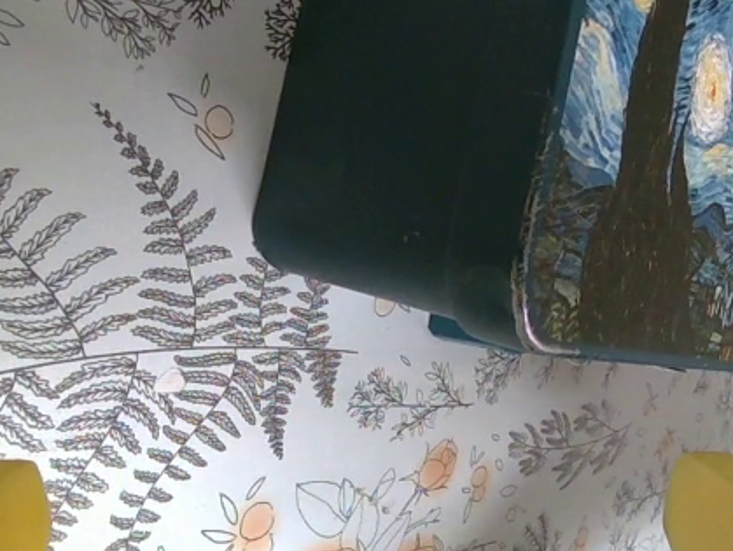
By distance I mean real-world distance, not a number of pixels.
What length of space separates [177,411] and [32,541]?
0.06 meters

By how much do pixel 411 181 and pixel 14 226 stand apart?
7.3 cm

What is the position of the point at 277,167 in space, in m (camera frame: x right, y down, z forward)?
(-0.021, -0.025, 0.155)

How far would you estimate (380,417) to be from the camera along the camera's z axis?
0.666 ft

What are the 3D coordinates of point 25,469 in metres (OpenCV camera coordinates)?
(-0.045, 0.025, 0.089)

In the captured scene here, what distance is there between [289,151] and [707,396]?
0.35 meters

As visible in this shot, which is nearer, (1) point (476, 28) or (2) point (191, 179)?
(1) point (476, 28)

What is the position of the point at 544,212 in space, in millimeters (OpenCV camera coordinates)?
(28, -10, 108)

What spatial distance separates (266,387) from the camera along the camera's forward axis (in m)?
0.17

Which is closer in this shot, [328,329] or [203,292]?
[203,292]

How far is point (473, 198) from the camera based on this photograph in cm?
11.2

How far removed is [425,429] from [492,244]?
123 millimetres

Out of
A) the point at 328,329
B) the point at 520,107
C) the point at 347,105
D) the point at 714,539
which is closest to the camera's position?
the point at 714,539

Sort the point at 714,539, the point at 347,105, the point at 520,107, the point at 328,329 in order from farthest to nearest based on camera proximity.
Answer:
the point at 328,329 > the point at 347,105 > the point at 520,107 > the point at 714,539

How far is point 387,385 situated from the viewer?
20.3 cm

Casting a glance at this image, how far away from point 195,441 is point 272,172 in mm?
65

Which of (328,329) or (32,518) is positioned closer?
(32,518)

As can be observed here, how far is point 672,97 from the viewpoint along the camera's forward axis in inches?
5.29

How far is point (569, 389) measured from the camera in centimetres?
28.4

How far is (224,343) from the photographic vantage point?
0.16 metres

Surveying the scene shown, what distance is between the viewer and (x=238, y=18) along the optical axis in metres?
0.15

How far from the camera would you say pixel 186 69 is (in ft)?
0.46

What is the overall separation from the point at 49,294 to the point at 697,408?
0.37 meters
